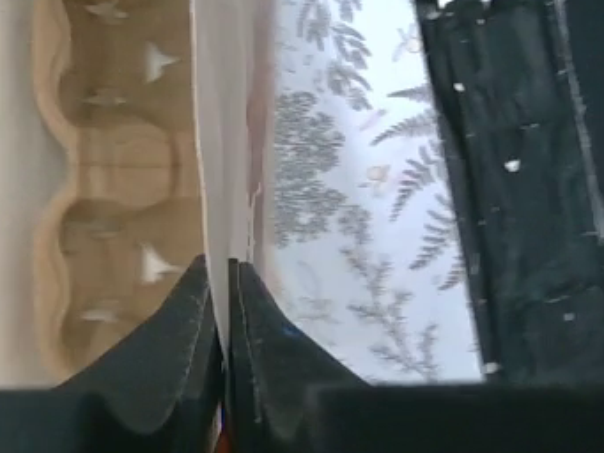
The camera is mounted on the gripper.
Determine whether the spot at pixel (445, 186) or the spot at pixel (0, 59) is closer to the camera.
[A] the spot at pixel (445, 186)
[B] the spot at pixel (0, 59)
=> B
Can you tell how far the spot at pixel (356, 29) is from the camera?
[A] 37.9 cm
[B] 21.6 cm
[C] 6.9 cm
[D] 12.2 cm
=> A
what is distance of the spot at pixel (516, 4) to the camera
[A] 38.7 cm
[B] 82.2 cm
=> A
Is the spot at pixel (62, 441) nearer the camera than the spot at pixel (463, 85) is?
[A] No
[B] Yes
=> B
Guess how far the spot at pixel (193, 358) is from the lens.
[A] 2.6 cm
[B] 16.6 cm
[C] 4.8 cm
[D] 9.0 cm
=> D
What distance separates the spot at pixel (445, 186) from the spot at pixel (356, 29)?
[A] 9.9 cm
[B] 4.6 cm
=> A
what's the real distance the spot at pixel (516, 4) to the spot at pixel (193, 358)
[A] 78.9 cm
[B] 52.8 cm
[C] 117.8 cm
[D] 35.4 cm
=> D
